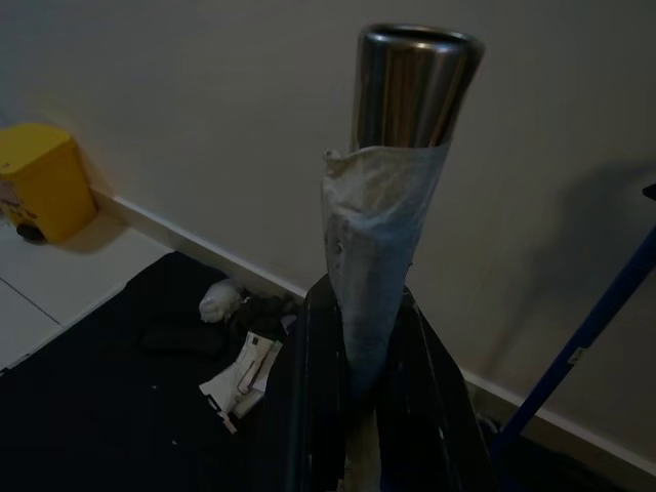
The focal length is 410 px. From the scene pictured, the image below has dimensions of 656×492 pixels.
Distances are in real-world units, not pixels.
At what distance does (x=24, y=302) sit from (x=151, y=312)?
0.930ft

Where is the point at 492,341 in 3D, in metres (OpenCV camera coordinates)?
(0.272, 0.151, 0.668)

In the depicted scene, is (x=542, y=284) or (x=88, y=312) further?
(x=88, y=312)

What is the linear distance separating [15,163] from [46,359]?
1.443 feet

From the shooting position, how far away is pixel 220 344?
815 mm

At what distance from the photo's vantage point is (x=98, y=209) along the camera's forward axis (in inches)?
43.34

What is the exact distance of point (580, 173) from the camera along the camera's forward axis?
465mm

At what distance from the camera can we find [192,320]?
0.86 metres

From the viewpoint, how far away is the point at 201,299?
902mm

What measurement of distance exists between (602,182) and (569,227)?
0.07m

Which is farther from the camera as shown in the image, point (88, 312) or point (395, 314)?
point (88, 312)

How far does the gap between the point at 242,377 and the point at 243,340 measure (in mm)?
90

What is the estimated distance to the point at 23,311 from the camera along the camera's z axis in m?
0.87

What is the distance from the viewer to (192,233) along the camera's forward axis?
3.126 ft

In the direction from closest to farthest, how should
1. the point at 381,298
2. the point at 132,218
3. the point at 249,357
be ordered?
the point at 381,298
the point at 249,357
the point at 132,218

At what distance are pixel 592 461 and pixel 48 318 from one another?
1079mm

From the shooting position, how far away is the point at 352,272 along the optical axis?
0.203 feet

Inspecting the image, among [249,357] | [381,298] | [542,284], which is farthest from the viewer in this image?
[249,357]

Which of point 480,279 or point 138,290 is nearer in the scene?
point 480,279

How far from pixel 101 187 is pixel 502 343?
1.00m

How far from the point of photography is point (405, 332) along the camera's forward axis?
70mm

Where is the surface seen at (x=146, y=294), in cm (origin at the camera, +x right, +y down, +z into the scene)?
(-40.5, 10.0, 90.9)

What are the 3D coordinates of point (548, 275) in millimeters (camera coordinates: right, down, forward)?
(303, 35, 554)
